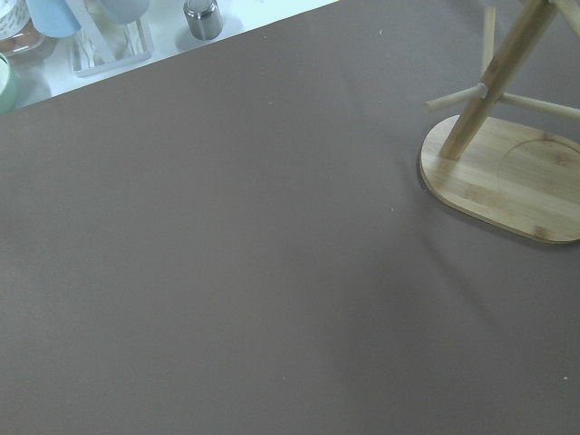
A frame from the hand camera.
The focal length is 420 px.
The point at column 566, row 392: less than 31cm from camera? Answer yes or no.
No
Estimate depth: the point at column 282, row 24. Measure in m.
Close to 0.599m.
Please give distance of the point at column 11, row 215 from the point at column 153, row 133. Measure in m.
Approximately 0.199m.
